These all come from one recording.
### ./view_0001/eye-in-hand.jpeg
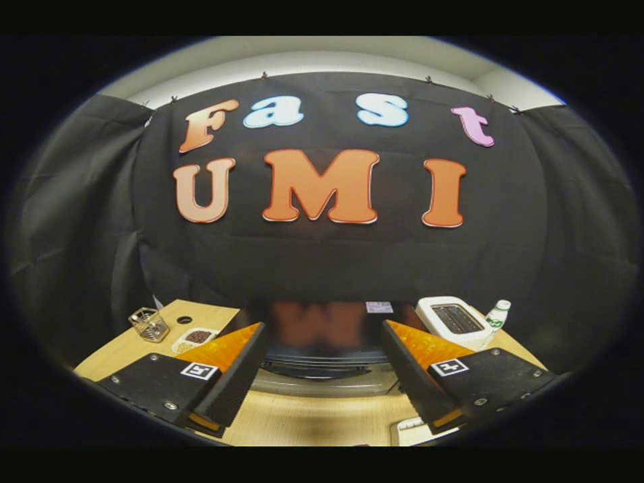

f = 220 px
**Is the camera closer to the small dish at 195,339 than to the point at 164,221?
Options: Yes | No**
Yes

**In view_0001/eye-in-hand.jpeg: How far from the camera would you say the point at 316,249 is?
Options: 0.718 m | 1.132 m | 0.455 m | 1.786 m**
0.718 m

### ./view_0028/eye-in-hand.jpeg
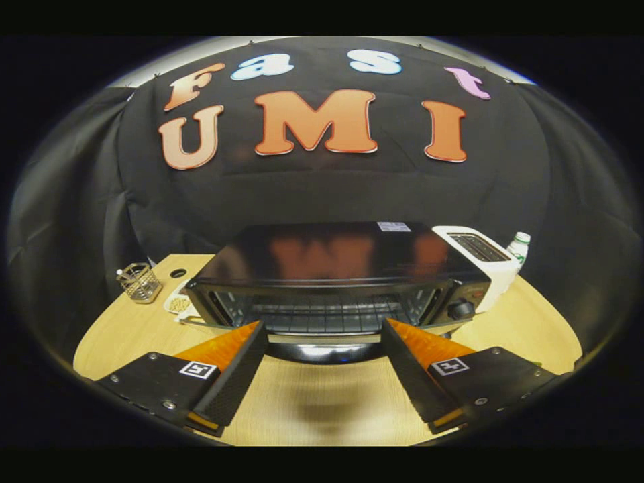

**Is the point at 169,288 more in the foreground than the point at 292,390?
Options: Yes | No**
No

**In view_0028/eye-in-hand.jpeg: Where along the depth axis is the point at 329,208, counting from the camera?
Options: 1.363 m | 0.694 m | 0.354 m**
0.694 m

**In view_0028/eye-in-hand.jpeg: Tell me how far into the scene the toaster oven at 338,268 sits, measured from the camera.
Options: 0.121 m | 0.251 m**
0.251 m

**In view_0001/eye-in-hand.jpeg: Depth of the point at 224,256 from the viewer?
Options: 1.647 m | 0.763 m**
0.763 m

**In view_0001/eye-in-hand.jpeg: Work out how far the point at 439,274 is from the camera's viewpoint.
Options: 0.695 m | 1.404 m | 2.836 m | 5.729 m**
0.695 m

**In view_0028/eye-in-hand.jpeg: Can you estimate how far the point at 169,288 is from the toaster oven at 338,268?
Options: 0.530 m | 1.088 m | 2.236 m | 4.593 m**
0.530 m

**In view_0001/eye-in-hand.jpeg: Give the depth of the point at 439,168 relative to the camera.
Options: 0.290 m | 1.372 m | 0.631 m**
0.631 m

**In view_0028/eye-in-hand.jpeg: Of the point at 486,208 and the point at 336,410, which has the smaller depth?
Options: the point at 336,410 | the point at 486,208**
the point at 336,410

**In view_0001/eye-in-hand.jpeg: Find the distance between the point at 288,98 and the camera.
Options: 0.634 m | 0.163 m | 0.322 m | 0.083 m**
0.634 m

